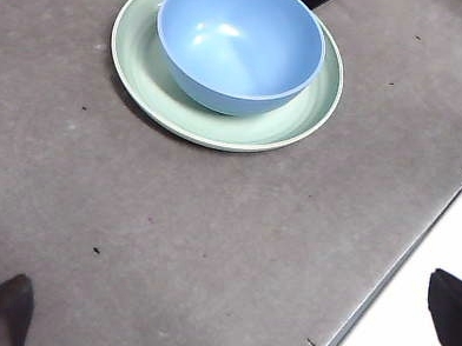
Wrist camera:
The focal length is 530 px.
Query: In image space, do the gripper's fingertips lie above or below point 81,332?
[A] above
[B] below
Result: [A] above
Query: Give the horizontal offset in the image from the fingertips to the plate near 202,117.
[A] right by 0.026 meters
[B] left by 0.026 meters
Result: [B] left by 0.026 meters
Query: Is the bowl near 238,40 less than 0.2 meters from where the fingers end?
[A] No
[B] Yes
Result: [A] No
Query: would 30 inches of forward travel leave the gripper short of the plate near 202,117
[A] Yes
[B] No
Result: [B] No
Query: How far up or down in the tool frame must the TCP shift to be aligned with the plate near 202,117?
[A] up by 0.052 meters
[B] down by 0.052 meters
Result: [B] down by 0.052 meters
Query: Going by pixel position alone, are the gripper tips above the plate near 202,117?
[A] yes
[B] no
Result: [B] no
